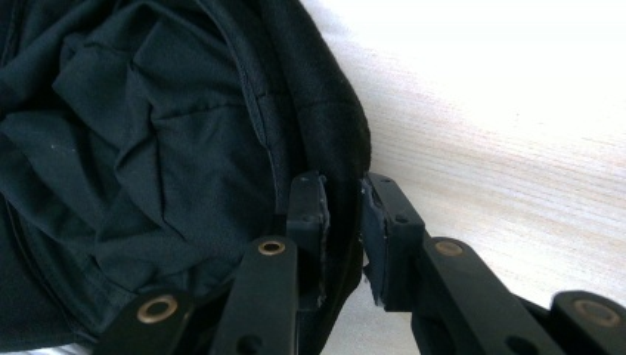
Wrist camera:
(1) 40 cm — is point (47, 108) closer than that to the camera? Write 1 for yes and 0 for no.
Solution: 1
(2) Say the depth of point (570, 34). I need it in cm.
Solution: roughly 13.6 cm
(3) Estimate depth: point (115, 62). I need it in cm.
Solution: roughly 13.7 cm
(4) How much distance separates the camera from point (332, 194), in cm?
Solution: roughly 10.8 cm
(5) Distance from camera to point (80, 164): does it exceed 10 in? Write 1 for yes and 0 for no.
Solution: 0
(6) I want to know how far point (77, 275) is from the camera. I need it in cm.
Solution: roughly 18.7 cm
